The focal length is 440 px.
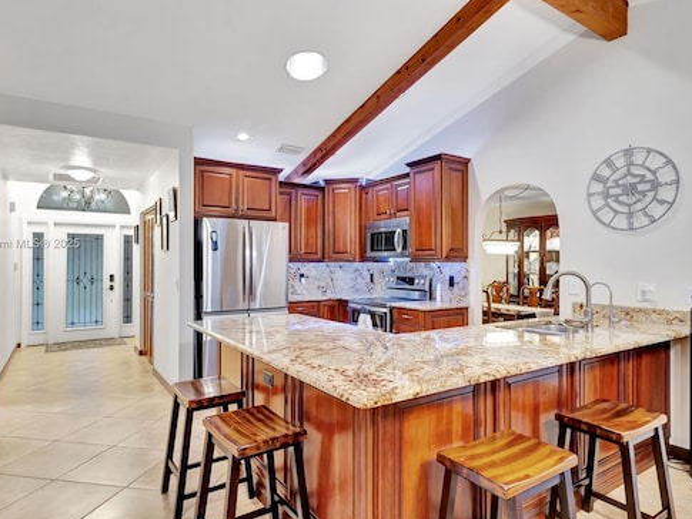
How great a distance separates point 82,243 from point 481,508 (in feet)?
23.9

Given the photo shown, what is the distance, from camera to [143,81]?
3384 mm

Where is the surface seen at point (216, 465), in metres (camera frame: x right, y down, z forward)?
(-0.83, 1.33, 2.91)

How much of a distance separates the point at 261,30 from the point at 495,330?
2.54 metres

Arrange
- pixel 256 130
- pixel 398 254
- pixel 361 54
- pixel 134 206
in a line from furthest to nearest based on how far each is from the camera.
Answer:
pixel 134 206 > pixel 398 254 > pixel 256 130 > pixel 361 54

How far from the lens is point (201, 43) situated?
10.0 feet

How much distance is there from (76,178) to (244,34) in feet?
10.1

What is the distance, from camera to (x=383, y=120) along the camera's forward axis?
4620 mm

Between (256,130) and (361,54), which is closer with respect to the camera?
(361,54)

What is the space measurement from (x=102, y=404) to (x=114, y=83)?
2854mm

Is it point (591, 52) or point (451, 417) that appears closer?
point (451, 417)

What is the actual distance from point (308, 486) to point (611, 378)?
73.5 inches

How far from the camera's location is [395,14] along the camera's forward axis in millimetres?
3068

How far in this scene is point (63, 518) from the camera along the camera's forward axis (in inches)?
92.7

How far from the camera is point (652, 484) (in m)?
2.68

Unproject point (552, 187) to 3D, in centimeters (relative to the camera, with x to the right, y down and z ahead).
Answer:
(179, -62, 375)

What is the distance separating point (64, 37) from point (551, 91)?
3692mm

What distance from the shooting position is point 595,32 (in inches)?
127

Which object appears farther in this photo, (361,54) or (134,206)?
(134,206)

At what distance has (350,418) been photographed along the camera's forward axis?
1.76m

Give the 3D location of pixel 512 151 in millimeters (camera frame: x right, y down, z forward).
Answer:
(1591, -1028, 4129)

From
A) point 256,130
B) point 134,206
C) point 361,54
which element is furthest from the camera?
point 134,206

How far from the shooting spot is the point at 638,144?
316 cm
